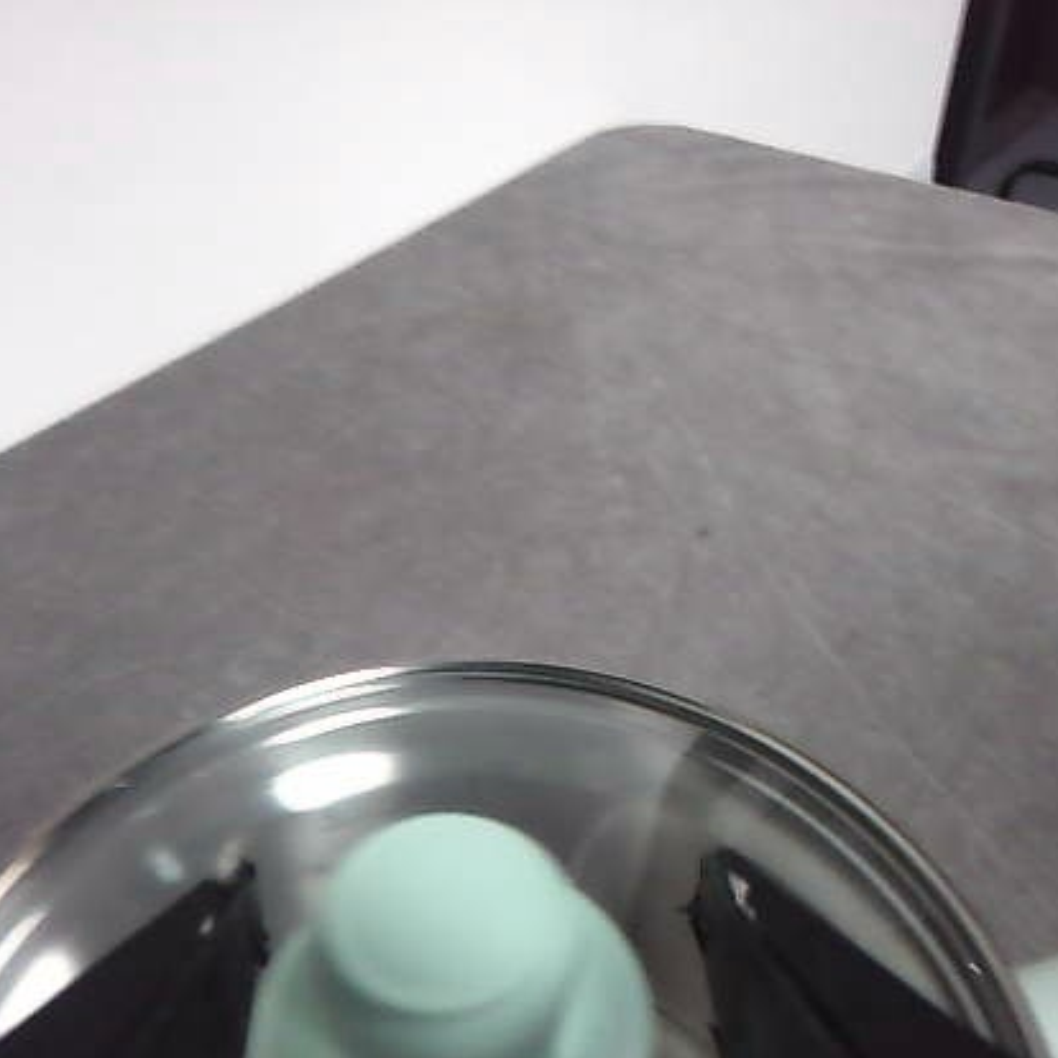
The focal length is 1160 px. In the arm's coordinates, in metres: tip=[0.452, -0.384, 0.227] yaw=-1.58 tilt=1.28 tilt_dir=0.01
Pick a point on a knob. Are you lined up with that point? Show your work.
Knob: pixel (451, 1026)
Where the gripper would land, going straight down: (483, 864)
Gap right in the image ≈ -0.004 m
Gap up in the image ≈ -0.017 m
Image right, in the arm's axes = (cos(yaw), sin(yaw)) = (cos(-1.58), sin(-1.58)) = (-0.009, -1.000)
Image up, in the arm's axes = (-sin(yaw), cos(yaw)) = (1.000, -0.009)
Move = gap right · image right + gap up · image up = -0.004 · (-0.009, -1.000) + (-0.017) · (1.000, -0.009) = (-0.017, 0.004) m
Goal = tip + move = (0.452, -0.384) + (-0.017, 0.004) = (0.435, -0.380) m
Distance to move = √((-0.017)² + 0.004²) = 0.017 m
Lined up (within 0.02 m)? 0.017 < 0.02, so yes
